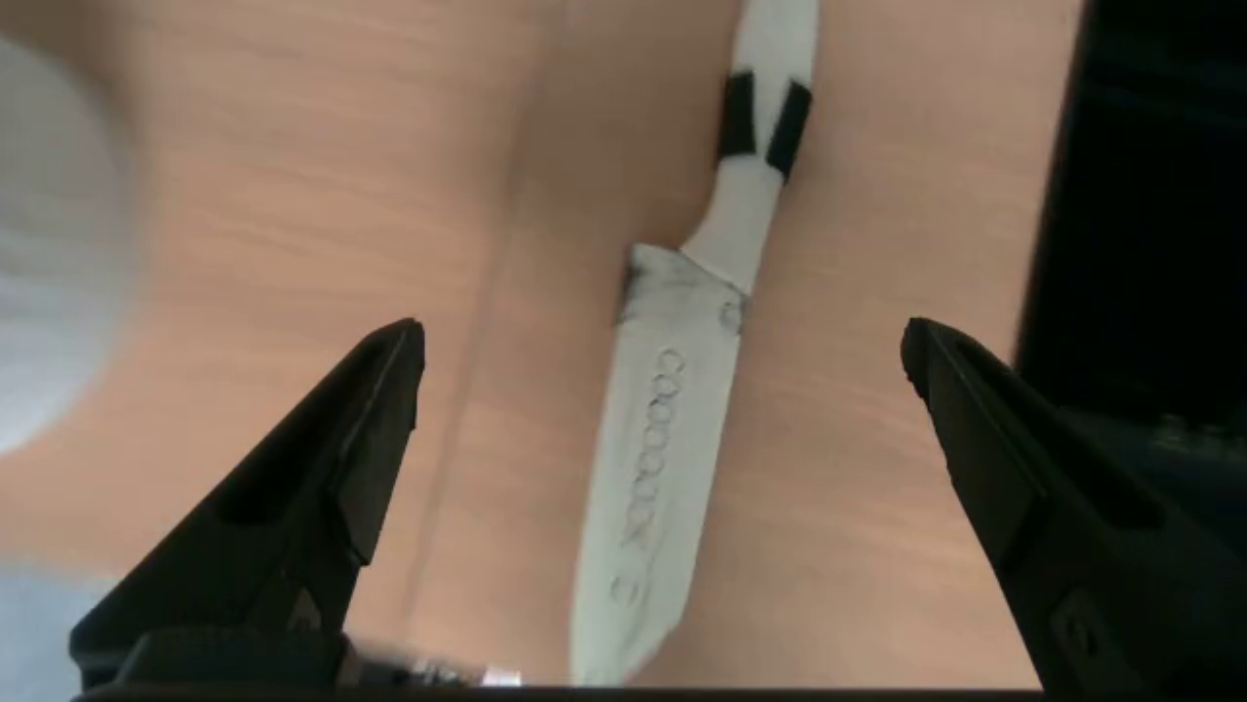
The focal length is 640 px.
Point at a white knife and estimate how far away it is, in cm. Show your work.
Pixel: (690, 283)
Edge pixels: (617, 322), (736, 352)
Size in the image = √((736 − 617)² + (352 − 322)²) = 123 px
True size ≈ 4.5 cm
Distance = focal length × true size / size in the image = 640 × 4.5 / 123 = 23.4 cm
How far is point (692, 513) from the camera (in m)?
0.229
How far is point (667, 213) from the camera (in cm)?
24.5
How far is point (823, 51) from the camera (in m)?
0.253
